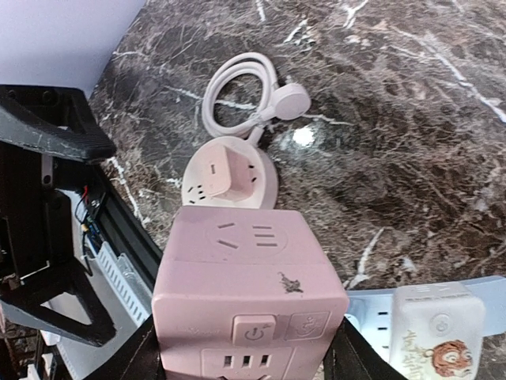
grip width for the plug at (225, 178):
36 millimetres
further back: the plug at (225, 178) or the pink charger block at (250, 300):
The plug
